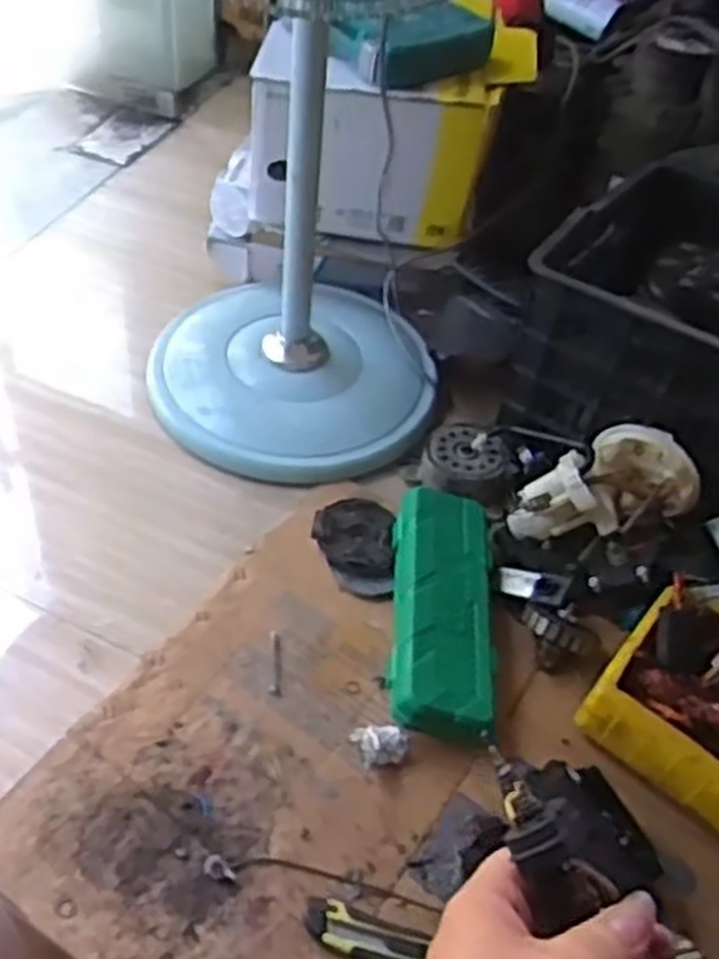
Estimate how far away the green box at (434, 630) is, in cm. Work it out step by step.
Edges: (442, 491), (442, 737)
Physical size ~ 25.8 cm
Size in the image = 737 - 491 = 246 px
Focal length ~ 920 px
Depth = focal length * physical size / size in the image = 920 * 25.8 / 246 = 96.5 cm
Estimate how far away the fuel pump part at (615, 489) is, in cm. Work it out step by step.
Edges: (505, 522), (696, 465)
Physical size ~ 22.0 cm
Size in the image = sqrt((696 - 505)**2 + (522 - 465)**2) = 199 px
Depth = focal length * physical size / size in the image = 920 * 22.0 / 199 = 101.7 cm
